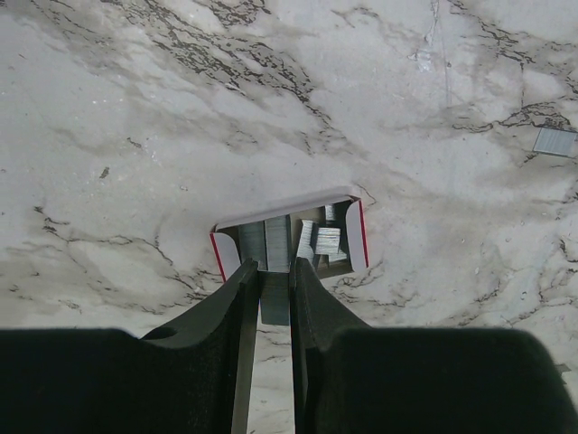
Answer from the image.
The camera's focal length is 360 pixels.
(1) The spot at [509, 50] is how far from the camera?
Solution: Looks like 158 mm.
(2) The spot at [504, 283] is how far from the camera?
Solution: Looks like 209 mm.
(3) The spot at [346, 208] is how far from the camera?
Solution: Looks like 175 mm.
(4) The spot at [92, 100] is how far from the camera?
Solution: Looks like 146 mm.
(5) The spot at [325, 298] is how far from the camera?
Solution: Looks like 98 mm.
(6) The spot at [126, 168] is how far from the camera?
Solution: Looks like 158 mm.
